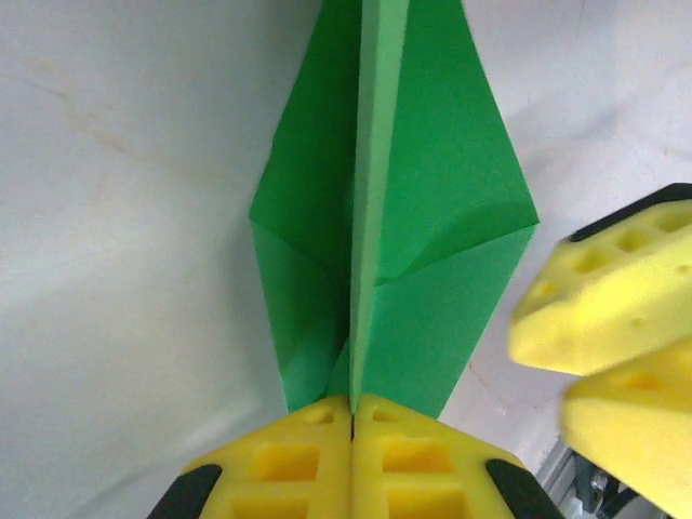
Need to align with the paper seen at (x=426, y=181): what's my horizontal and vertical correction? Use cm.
right: 1.8 cm; up: 4.3 cm
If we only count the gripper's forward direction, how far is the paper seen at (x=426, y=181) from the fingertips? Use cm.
roughly 3.5 cm
